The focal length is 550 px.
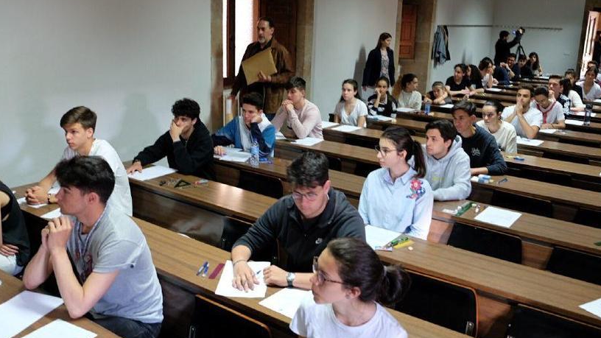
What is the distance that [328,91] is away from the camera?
9.19 meters

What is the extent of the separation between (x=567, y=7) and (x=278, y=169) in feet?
45.6

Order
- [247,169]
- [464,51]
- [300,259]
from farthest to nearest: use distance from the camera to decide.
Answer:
[464,51] > [247,169] > [300,259]

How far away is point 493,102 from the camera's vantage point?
5518mm

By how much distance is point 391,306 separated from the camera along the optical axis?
2.88 m

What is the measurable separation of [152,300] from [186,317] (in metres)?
0.32

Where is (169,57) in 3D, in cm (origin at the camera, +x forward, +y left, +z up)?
(634, 151, 128)

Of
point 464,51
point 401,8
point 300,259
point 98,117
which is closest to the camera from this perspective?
point 300,259

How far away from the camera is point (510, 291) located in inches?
102

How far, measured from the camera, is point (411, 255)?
2958mm

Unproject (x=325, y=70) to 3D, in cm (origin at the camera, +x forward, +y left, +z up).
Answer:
(895, -40, 161)

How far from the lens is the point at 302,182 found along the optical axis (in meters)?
2.53

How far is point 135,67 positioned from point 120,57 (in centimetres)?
21

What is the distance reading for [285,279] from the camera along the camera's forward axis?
2.53 m

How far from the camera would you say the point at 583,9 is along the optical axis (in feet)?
49.5

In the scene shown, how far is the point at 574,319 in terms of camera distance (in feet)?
7.94

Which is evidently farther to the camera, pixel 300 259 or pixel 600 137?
pixel 600 137

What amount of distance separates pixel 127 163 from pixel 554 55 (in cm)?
1407

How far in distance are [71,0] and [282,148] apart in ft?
8.18

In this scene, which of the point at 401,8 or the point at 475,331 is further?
the point at 401,8

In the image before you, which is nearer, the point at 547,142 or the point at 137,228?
the point at 137,228

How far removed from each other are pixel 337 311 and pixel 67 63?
4426 millimetres

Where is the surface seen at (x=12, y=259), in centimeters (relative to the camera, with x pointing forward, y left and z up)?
(300, 156, -49)
